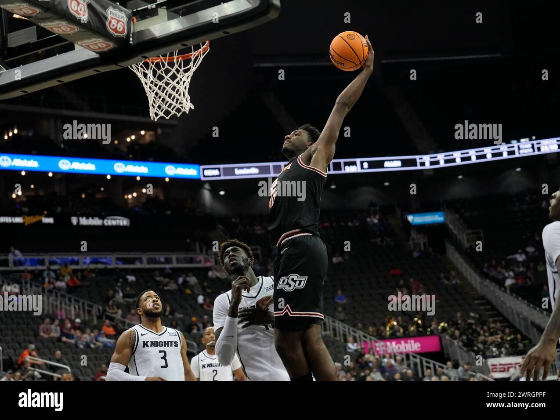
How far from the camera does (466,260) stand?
24.0 metres

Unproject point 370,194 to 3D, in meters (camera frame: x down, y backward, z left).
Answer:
(-0.65, -28.68, -3.90)

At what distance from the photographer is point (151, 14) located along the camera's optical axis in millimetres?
5577

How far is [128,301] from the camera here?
18.4m

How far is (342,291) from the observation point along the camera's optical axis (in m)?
21.9

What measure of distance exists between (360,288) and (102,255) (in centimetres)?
842

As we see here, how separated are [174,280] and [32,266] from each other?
4335 mm

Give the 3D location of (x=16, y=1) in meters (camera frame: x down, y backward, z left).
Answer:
(-1.52, -4.87, 1.91)

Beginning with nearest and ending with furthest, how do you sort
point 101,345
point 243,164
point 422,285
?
point 101,345, point 422,285, point 243,164

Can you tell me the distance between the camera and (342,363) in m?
16.1

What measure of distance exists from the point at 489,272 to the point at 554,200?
19.9m

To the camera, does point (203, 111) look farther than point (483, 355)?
Yes

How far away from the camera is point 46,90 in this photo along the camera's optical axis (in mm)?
25636

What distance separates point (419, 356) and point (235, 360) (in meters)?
11.1

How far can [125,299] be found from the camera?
18.6 meters

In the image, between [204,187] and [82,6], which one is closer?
[82,6]

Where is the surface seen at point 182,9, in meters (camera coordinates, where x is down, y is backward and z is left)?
(-1.63, -5.42, 0.79)

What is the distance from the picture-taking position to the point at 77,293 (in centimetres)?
1863

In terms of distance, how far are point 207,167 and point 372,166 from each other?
6445mm

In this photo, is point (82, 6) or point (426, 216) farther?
point (426, 216)

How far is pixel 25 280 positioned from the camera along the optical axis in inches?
715

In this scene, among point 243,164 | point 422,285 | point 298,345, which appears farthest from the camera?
point 243,164

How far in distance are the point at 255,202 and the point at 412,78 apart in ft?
26.8
